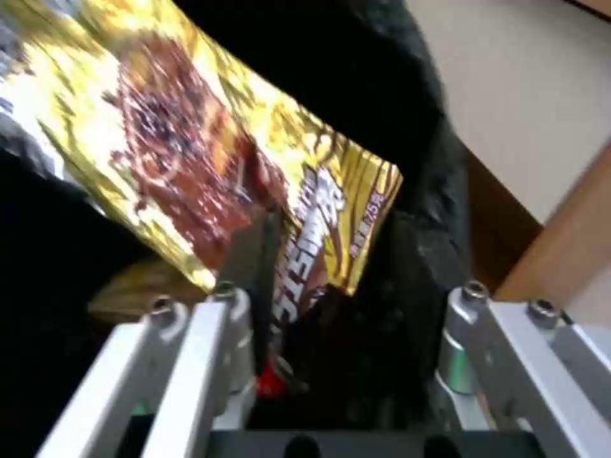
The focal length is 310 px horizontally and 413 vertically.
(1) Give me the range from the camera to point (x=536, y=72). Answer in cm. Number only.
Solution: 32.0
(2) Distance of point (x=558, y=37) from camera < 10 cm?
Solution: no
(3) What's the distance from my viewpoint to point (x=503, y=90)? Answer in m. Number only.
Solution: 0.353
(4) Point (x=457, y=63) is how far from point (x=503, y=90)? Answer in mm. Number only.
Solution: 69
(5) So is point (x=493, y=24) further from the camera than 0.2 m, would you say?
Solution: yes
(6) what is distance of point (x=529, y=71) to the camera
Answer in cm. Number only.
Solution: 32.6
